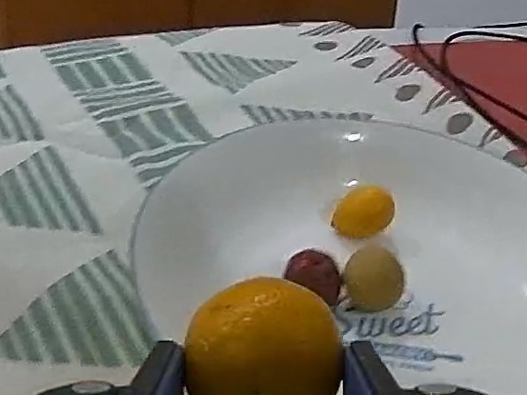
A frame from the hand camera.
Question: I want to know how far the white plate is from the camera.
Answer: Around 29.6 centimetres

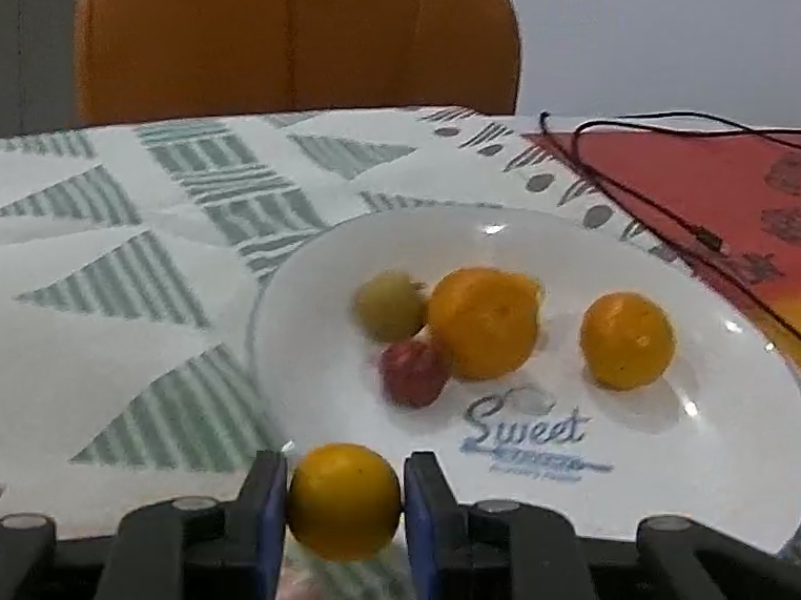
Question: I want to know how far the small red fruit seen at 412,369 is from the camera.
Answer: Around 27.2 centimetres

